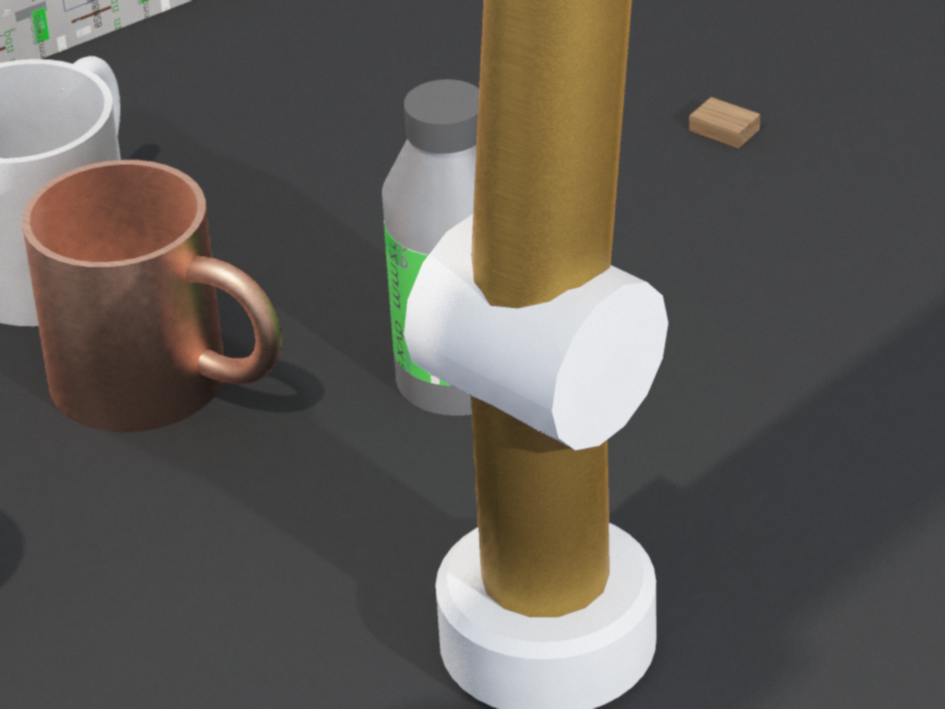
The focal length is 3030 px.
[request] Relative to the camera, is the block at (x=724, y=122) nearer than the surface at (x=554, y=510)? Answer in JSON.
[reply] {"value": false}
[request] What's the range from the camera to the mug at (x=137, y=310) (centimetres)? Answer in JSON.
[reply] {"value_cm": 114.4}
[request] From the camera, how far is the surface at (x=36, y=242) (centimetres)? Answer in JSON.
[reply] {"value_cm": 114.4}
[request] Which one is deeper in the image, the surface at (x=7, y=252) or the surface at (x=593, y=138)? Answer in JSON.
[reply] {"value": "surface at (x=7, y=252)"}
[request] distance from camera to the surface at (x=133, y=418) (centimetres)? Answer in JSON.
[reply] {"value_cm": 117.5}
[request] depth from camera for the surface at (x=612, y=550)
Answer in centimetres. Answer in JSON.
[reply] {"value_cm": 106.1}
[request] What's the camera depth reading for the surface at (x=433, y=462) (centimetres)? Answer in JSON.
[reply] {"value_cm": 115.8}
